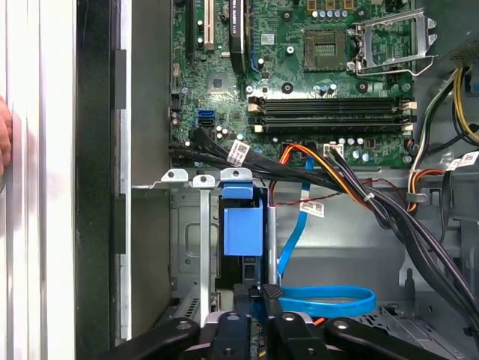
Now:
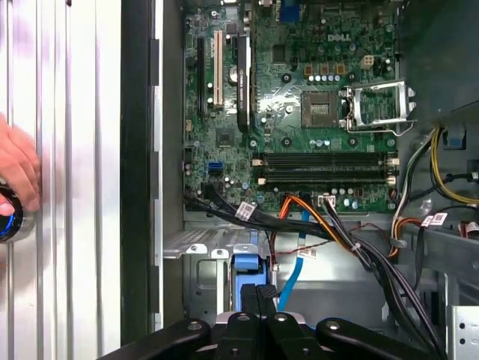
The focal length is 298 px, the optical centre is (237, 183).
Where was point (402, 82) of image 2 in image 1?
[420, 13]
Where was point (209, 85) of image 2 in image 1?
[199, 22]
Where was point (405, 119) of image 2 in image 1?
[424, 55]
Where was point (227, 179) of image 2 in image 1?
[219, 128]
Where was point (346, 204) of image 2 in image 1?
[356, 156]
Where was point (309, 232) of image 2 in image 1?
[314, 180]
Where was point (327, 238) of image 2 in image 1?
[335, 188]
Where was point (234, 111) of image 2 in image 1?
[227, 53]
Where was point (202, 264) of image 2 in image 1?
[191, 228]
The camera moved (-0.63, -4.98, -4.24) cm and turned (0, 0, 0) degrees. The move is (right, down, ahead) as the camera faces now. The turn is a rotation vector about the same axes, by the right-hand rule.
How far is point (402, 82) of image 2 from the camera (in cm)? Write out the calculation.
Match in image 1: (420, 13)
Lens distortion: small
With the camera's turn undone = (420, 13) rotated by (0, 0, 0) degrees = (420, 13)
Shift in y = 13 - 82 = -69 px
Pixels from centre = 13 - 183 = -170 px
Depth = (focal length * move down - pixels from centre * move ahead) / shift = (298 * (-4.98) - (-170) * (-4.24)) / (-69) = (-1484.04 - 720.8) / (-69) = -2204.84 / (-69) = 32.0 cm
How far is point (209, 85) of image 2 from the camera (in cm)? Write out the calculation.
Match in image 1: (199, 22)
Lens distortion: small
With the camera's turn undone = (199, 22) rotated by (0, 0, 0) degrees = (199, 22)
Shift in y = 22 - 85 = -63 px
Pixels from centre = 22 - 183 = -161 px
Depth = (focal length * move down - pixels from centre * move ahead) / shift = (298 * (-4.98) - (-161) * (-4.24)) / (-63) = (-1484.04 - 682.64) / (-63) = -2166.68 / (-63) = 34.4 cm
